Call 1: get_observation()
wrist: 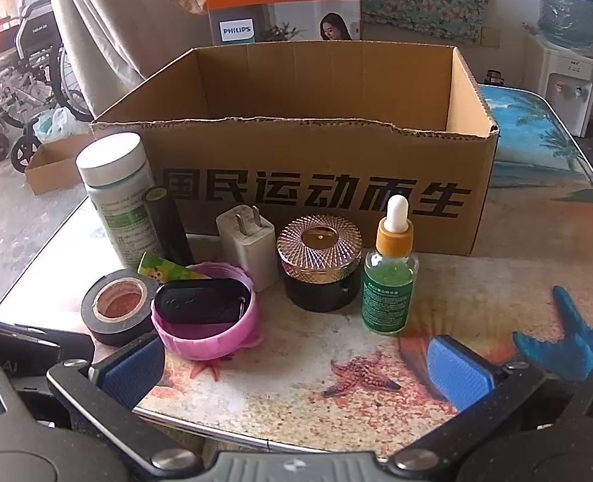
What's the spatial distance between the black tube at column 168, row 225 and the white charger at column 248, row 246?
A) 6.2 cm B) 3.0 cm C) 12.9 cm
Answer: A
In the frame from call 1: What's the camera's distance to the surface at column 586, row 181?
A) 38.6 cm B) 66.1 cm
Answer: A
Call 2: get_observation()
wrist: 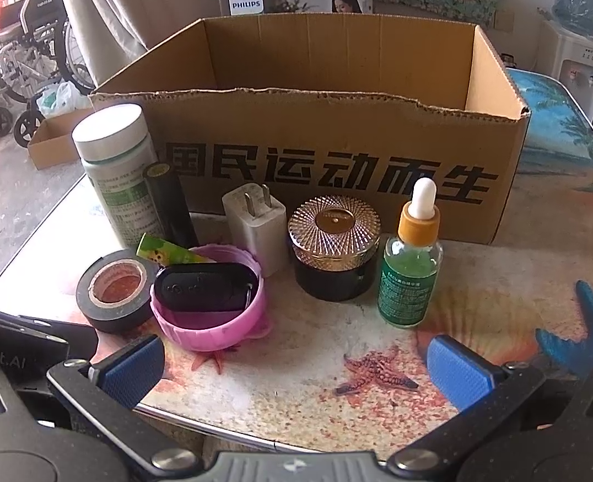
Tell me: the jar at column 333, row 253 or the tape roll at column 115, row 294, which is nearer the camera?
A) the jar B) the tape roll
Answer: A
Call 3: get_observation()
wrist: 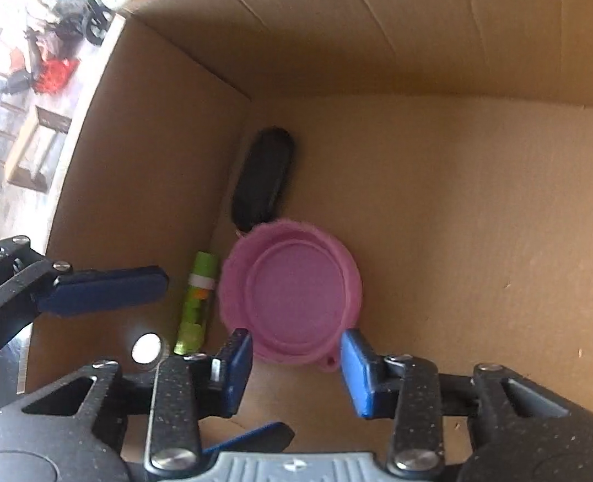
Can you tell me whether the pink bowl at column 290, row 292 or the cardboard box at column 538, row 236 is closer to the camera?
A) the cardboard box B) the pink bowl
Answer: A
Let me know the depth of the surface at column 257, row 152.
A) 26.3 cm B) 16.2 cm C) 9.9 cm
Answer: A
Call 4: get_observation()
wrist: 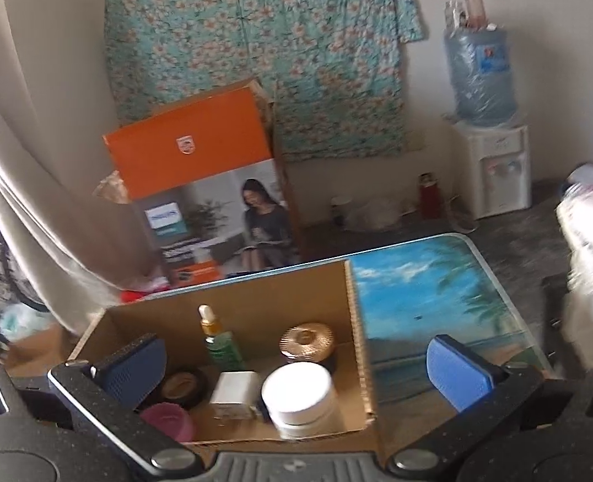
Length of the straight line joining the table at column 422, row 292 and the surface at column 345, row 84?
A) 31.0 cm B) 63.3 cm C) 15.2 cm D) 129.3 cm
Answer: D
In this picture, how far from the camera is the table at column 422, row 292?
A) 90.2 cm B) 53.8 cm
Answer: B
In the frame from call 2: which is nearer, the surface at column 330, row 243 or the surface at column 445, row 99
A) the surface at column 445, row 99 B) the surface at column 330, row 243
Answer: B
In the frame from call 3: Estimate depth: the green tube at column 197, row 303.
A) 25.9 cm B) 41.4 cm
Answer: A
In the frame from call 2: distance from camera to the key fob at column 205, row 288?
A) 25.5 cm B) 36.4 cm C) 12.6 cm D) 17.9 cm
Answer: A
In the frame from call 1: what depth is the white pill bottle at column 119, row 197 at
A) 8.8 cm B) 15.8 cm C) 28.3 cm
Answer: C
